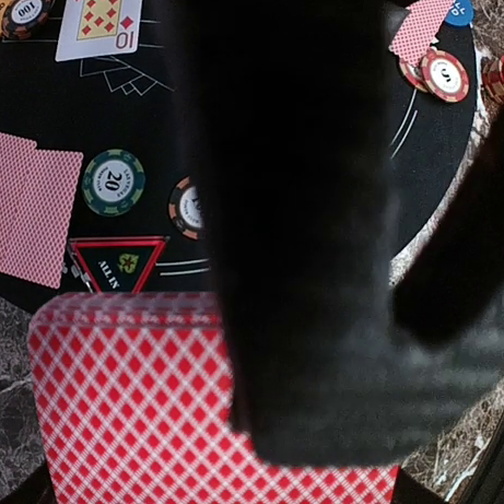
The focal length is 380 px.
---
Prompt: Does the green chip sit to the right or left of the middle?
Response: left

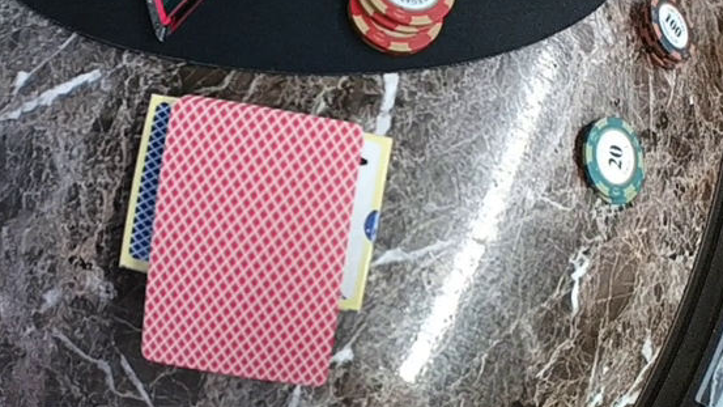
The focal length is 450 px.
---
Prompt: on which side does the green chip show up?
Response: right

